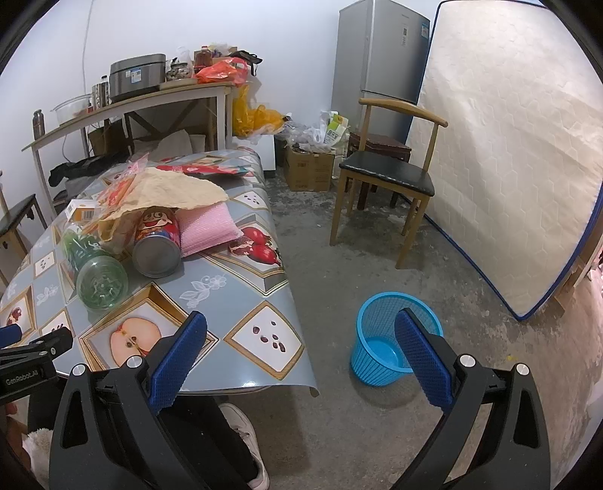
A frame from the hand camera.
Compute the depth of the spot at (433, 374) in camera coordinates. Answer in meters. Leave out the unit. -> 0.07
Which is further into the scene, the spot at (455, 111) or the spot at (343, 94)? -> spot at (343, 94)
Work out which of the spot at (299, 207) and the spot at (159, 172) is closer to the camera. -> spot at (159, 172)
